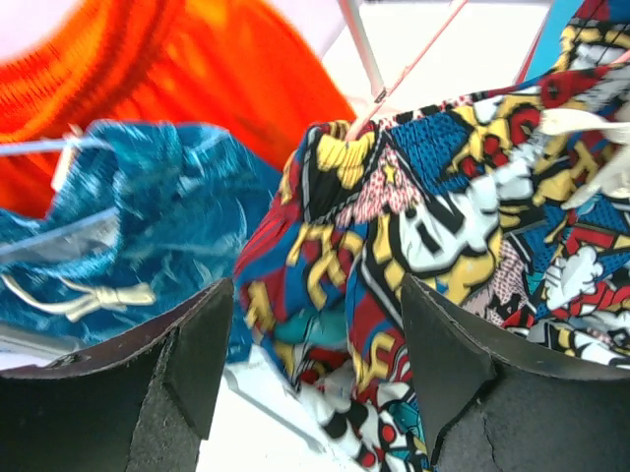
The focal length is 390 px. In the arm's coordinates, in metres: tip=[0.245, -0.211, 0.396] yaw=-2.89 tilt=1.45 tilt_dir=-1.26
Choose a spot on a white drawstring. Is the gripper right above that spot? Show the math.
White drawstring: pixel (101, 297)
Spot straight below the gripper: (459, 410)
Offset right in the picture: about -0.253 m
Offset up in the picture: about 0.073 m
Picture right, in the arm's axes = (cos(yaw), sin(yaw)) = (cos(-2.89), sin(-2.89)) = (-0.969, -0.249)
Picture up, in the arm's axes = (-sin(yaw), cos(yaw)) = (0.249, -0.969)
Move = offset right * picture right + offset up * picture up = -0.253 * (-0.969, -0.249) + 0.073 * (0.249, -0.969) = (0.263, -0.008) m
Goal = tip + move = (0.245, -0.211) + (0.263, -0.008) = (0.508, -0.219) m
Distance to move = sqrt(0.263^2 + (-0.008)^2) = 0.263 m
Lined up (within 0.02 m)? 0.263 >= 0.02, so no
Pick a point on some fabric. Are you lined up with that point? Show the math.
Fabric: pixel (178, 61)
Spot straight below the gripper: (459, 410)
Offset right in the picture: about -0.101 m
Offset up in the picture: about 0.188 m
Picture right, in the arm's axes = (cos(yaw), sin(yaw)) = (cos(-2.89), sin(-2.89)) = (-0.969, -0.249)
Picture up, in the arm's axes = (-sin(yaw), cos(yaw)) = (0.249, -0.969)
Move = offset right * picture right + offset up * picture up = -0.101 * (-0.969, -0.249) + 0.188 * (0.249, -0.969) = (0.145, -0.157) m
Goal = tip + move = (0.245, -0.211) + (0.145, -0.157) = (0.390, -0.368) m
Distance to move = sqrt(0.145^2 + (-0.157)^2) = 0.214 m
Lined up (within 0.02 m)? 0.214 >= 0.02, so no
